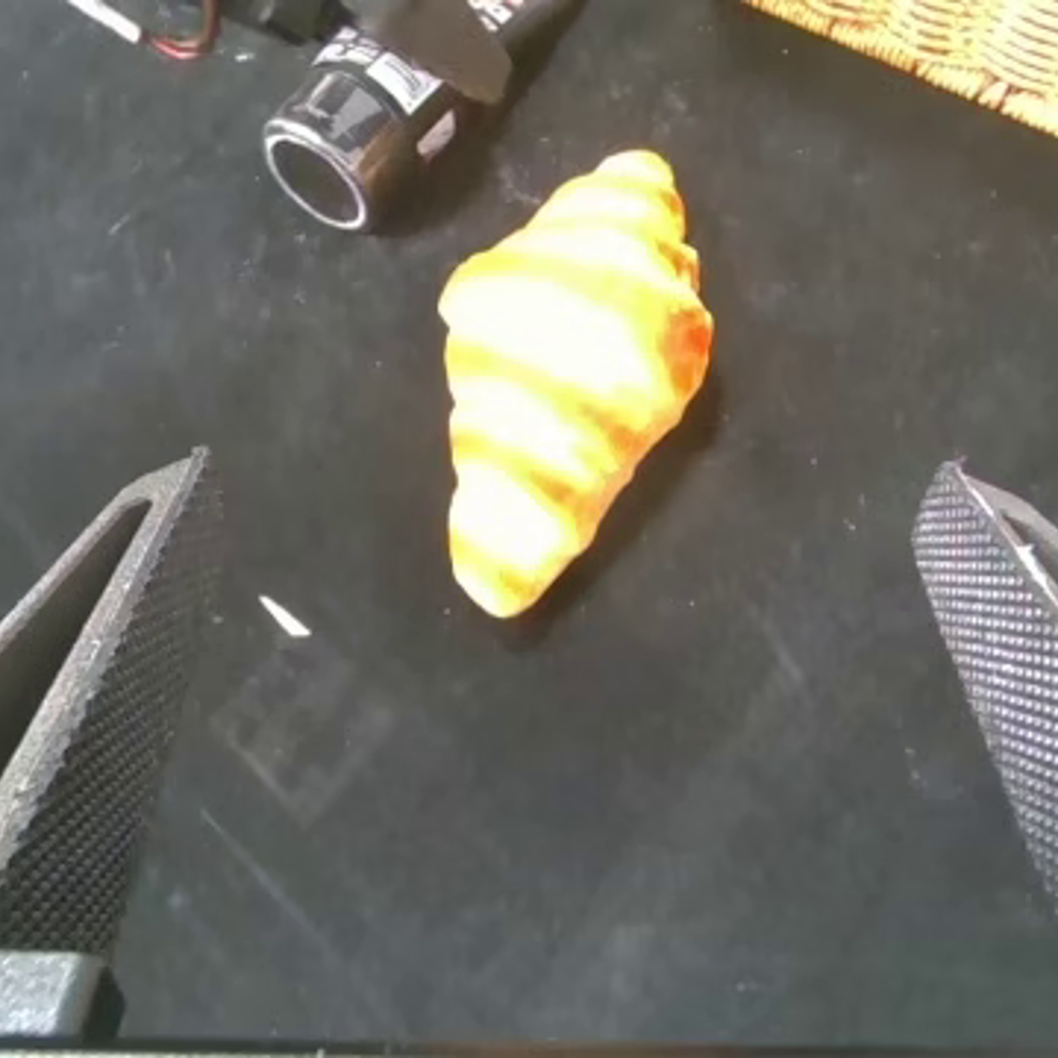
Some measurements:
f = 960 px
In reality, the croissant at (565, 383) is 7.7 centimetres wide.
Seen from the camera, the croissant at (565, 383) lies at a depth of 27.1 centimetres.
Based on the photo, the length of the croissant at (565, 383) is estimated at 11.7 centimetres.
